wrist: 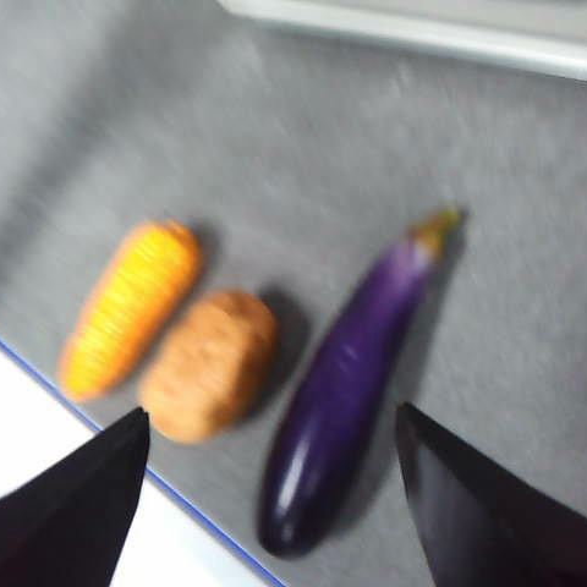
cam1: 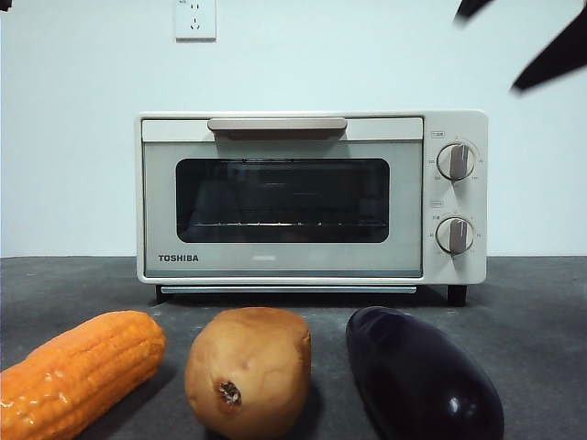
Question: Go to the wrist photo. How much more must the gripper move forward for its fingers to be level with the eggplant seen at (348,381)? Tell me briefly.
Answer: Approximately 137 millimeters.

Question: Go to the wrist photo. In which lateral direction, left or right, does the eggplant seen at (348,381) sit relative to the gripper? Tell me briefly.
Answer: The eggplant seen at (348,381)? right.

